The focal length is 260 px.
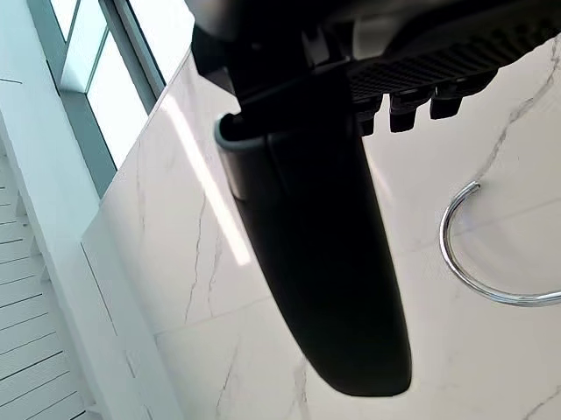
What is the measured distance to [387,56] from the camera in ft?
0.169

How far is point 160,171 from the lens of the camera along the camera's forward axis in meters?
0.685

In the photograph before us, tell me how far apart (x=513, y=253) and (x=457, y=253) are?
0.052 metres

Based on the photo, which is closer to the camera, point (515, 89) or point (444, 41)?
point (444, 41)

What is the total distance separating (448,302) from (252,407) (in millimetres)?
490

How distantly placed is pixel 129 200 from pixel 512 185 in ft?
2.922

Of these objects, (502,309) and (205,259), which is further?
(205,259)

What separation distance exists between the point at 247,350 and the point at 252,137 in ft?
1.990

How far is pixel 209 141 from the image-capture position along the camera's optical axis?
558 mm

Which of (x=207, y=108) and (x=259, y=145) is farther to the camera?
(x=207, y=108)

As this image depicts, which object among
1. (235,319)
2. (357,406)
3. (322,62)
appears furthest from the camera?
(235,319)

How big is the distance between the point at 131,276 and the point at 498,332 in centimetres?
93.3

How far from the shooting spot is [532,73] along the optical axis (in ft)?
0.855

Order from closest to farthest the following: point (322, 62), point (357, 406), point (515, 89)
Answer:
point (322, 62) → point (515, 89) → point (357, 406)

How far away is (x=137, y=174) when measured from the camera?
76.1 centimetres

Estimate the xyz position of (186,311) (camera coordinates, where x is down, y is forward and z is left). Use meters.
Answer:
(0.257, 0.693, 0.262)

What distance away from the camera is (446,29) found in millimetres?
46

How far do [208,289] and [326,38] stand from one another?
2.119 ft

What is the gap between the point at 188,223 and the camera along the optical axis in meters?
0.639

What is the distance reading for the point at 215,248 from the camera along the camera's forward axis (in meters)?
0.590

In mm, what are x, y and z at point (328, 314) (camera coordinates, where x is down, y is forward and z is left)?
(21, 55, -9)

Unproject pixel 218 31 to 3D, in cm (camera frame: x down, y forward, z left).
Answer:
(-3.1, 4.5, 1.1)

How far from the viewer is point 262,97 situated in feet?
0.146
